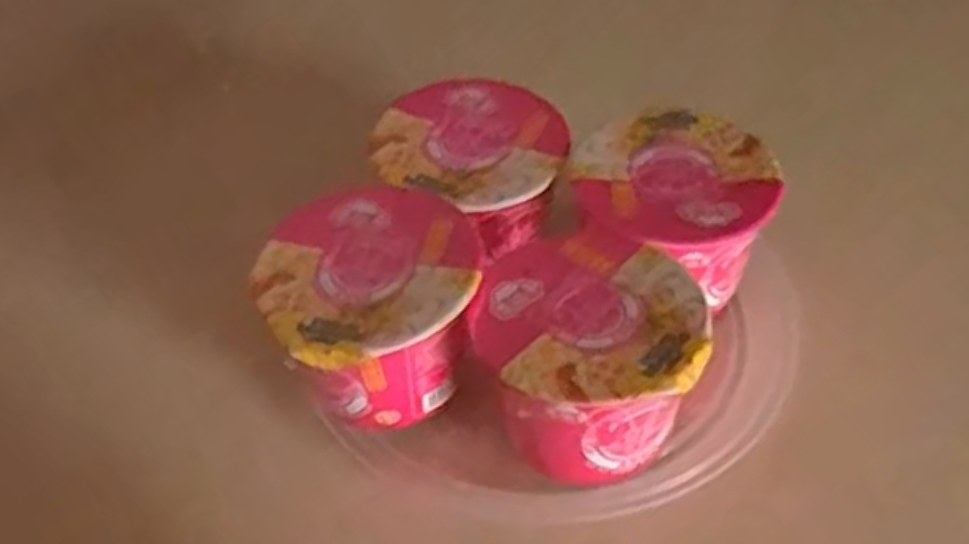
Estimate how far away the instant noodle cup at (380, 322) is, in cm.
46.0
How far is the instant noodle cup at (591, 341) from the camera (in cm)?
44.5
